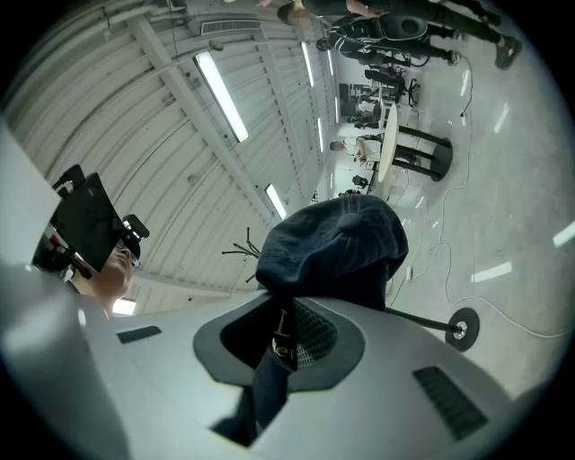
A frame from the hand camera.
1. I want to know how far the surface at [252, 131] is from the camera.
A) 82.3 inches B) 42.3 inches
A
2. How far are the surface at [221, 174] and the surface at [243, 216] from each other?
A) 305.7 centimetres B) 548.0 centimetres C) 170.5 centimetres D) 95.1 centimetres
D
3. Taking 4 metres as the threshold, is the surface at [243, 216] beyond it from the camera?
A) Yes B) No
B
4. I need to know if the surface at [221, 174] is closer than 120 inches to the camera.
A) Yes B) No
A
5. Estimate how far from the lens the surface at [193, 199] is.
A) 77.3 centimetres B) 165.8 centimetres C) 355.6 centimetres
B
